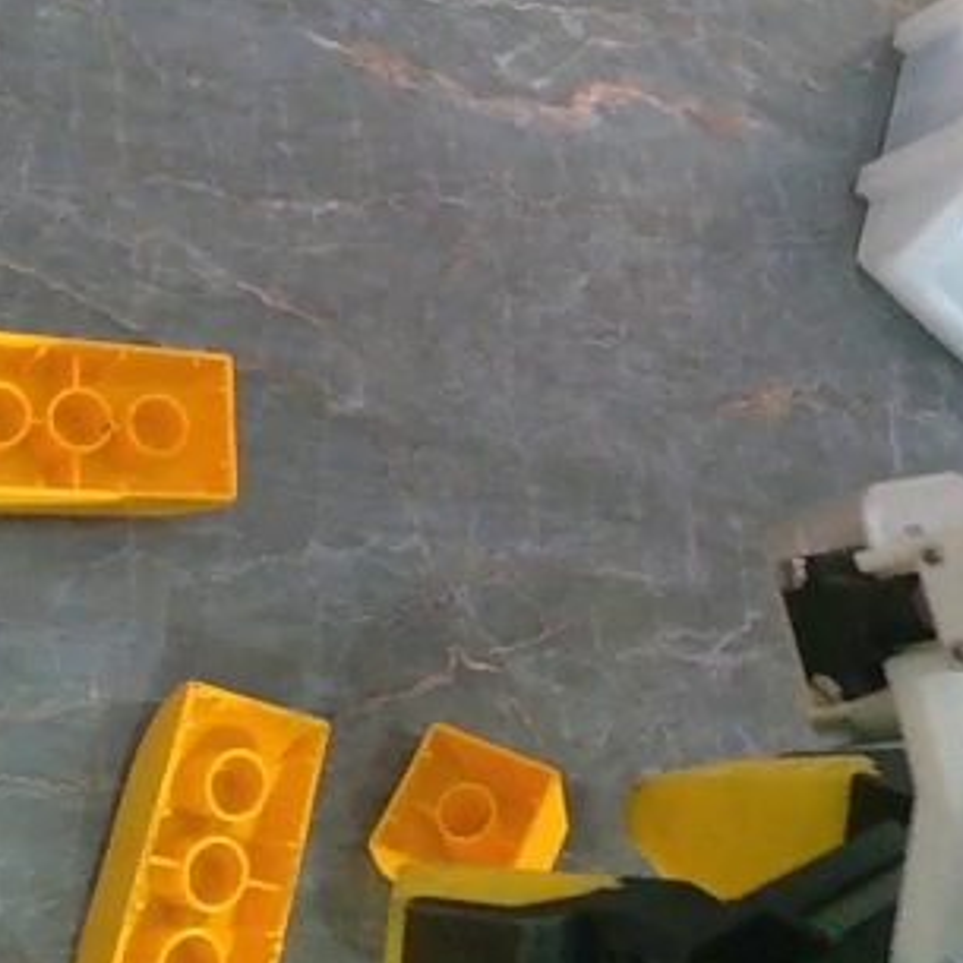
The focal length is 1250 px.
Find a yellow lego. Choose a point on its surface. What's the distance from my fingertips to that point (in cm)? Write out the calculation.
Where the fingertips would meet: pixel (489, 781), depth ≈ 9.4 cm
Yellow lego: pixel (184, 933), depth ≈ 22.4 cm
Ahead = object depth - fingertip depth = 22.4 - 9.4 = 13.0 cm
Right of the fingertips ≈ -5.4 cm
Down from the fingertips ≈ 7.6 cm
Total distance = √(ahead² + right² + down²) = √(13.0² + (-5.4)² + 7.6²) = 16.0 cm
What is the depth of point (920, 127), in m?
0.469
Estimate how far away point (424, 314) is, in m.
0.329
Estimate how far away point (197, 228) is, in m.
0.298
